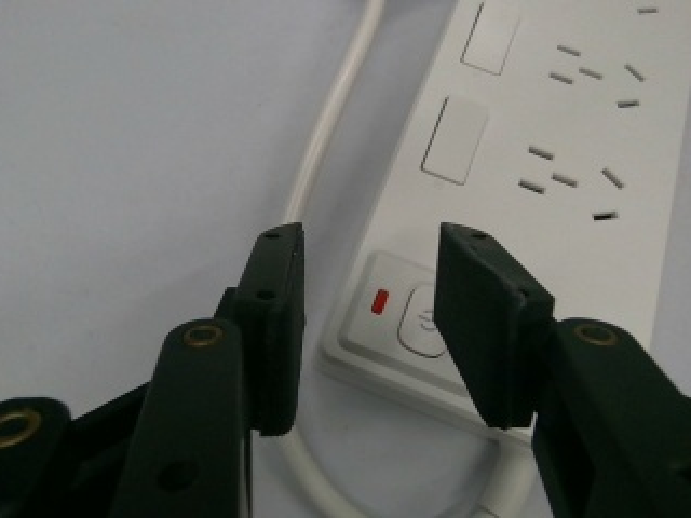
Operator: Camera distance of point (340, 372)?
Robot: 12.8 cm from the camera.
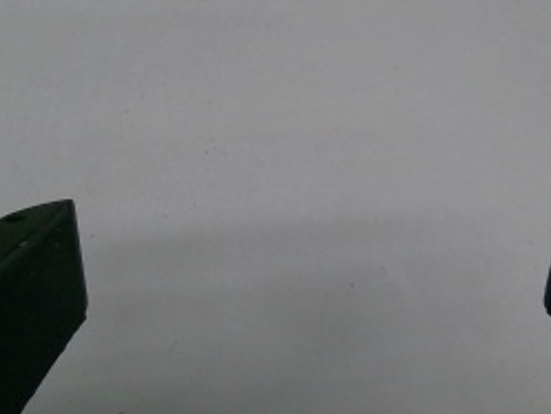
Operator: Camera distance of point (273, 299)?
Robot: 13.4 cm from the camera.
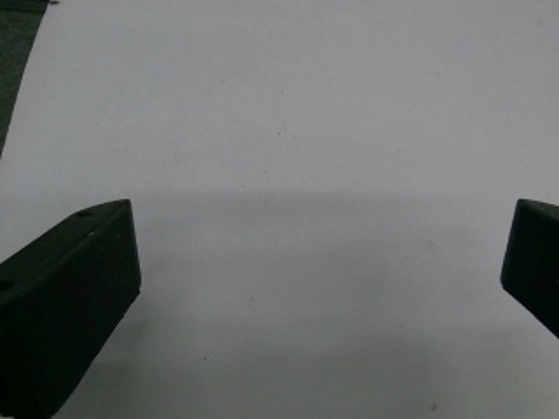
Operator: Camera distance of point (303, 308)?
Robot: 11.2 cm from the camera.
